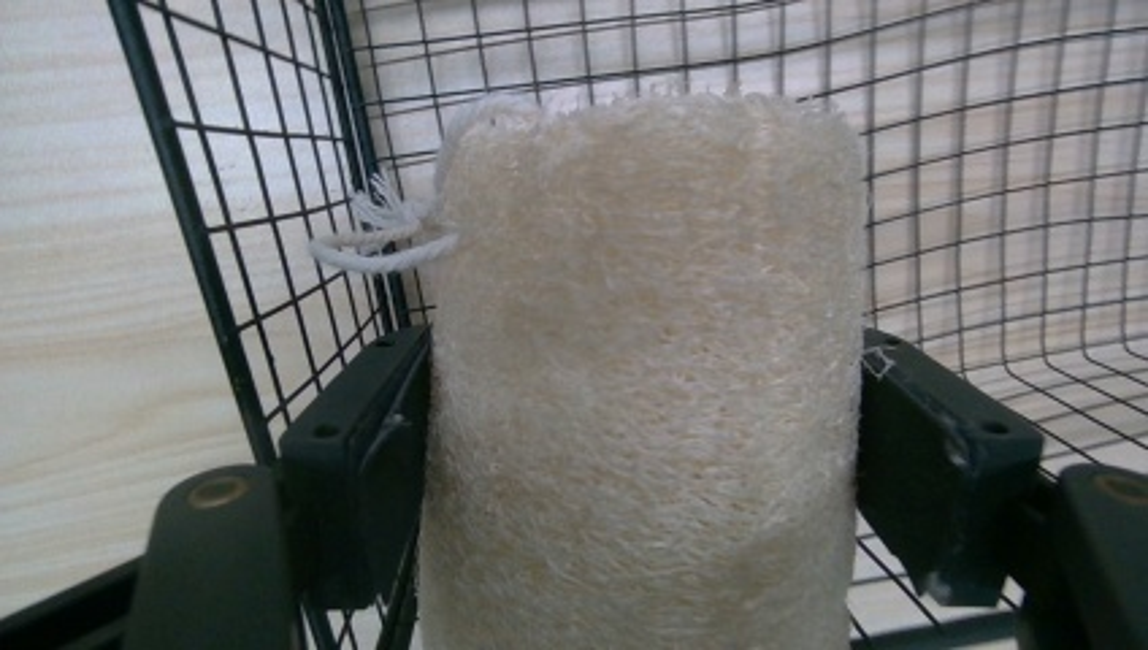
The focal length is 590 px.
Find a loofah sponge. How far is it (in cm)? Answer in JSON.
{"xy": [648, 283], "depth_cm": 6.9}
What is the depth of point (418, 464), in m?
0.083
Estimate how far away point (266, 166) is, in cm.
14.8
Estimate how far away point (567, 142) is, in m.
0.069
